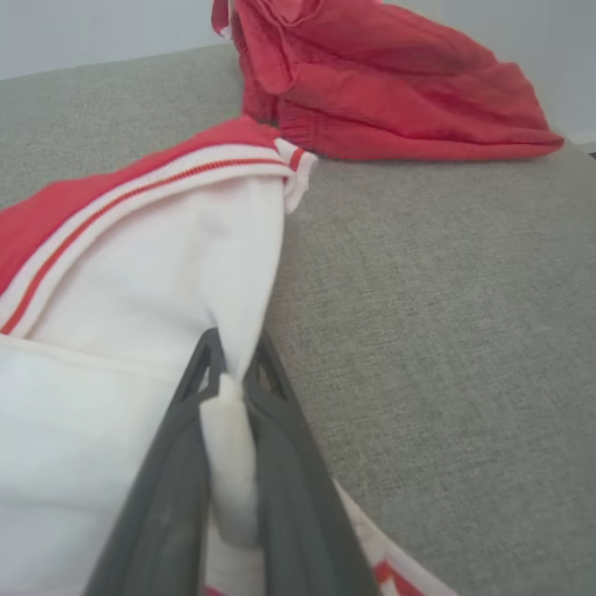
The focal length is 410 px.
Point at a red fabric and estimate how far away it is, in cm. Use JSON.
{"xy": [378, 88], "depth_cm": 18.6}
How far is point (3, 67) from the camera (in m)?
0.457
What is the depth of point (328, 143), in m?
0.196
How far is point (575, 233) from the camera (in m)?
0.173
